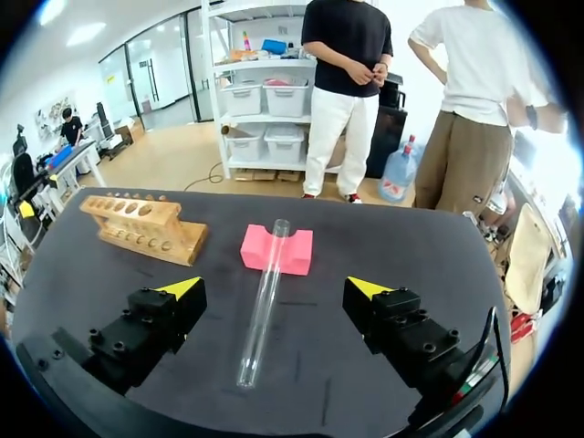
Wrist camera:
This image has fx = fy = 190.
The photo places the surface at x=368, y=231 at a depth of 28 cm.
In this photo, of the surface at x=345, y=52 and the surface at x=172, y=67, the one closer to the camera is the surface at x=345, y=52.
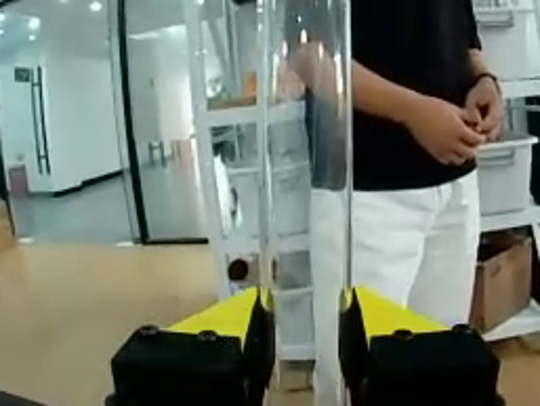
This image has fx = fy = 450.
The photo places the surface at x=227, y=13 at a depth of 174 cm.
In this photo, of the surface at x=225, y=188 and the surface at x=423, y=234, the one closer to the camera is the surface at x=423, y=234.
